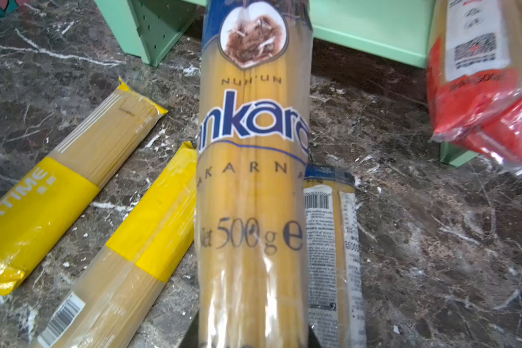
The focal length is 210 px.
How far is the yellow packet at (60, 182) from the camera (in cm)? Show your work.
True span ≈ 7.5 cm
Edges: (39, 162), (86, 206)
Apparent span = √((86 − 39)² + (206 − 162)²) = 64 px
Distance = focal length × true span / apparent span = 210 × 7.5 / 64 = 24.6 cm
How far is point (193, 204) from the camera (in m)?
0.245
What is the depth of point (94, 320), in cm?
18.8
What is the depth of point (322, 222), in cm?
24.0
